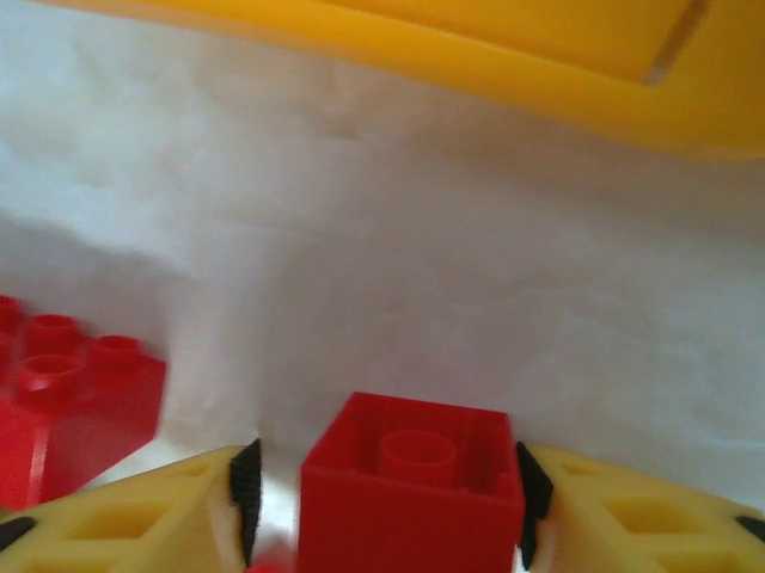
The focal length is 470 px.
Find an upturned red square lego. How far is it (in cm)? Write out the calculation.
Location: (414, 501)
Endpoints: (300, 482), (520, 482)
Apparent size = 520 − 300 = 220 px
Real size ≈ 3.3 cm
Distance = focal length × real size ÷ apparent size = 470 × 3.3 ÷ 220 = 7.0 cm
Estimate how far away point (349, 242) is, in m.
0.09
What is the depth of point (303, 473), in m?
0.07
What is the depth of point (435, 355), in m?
0.09
